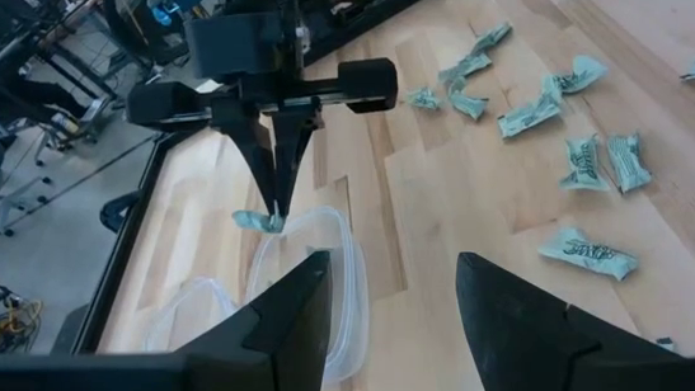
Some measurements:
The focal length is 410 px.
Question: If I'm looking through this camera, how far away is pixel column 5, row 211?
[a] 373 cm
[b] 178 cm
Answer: [a]

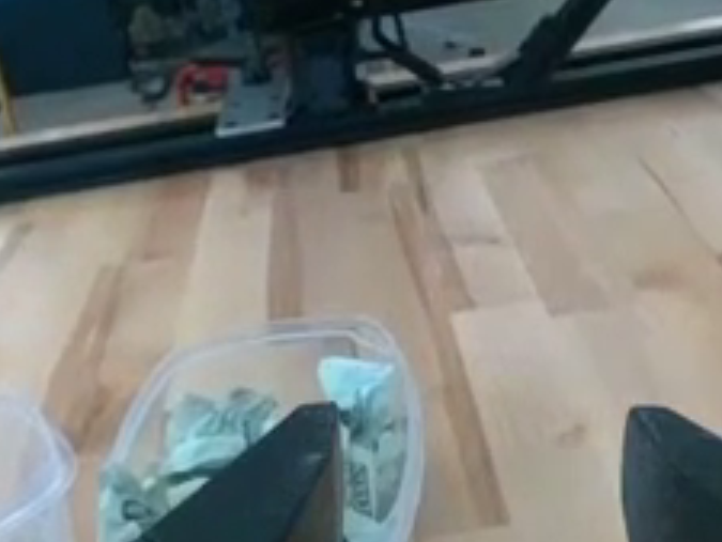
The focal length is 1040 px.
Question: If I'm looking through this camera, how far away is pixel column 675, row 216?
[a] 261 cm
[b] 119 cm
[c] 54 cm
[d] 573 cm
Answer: [c]

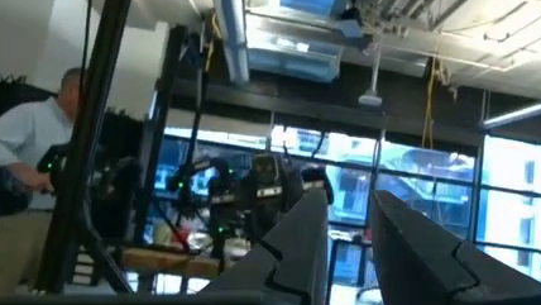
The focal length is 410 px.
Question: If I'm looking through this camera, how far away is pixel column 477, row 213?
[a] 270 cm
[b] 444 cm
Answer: [b]

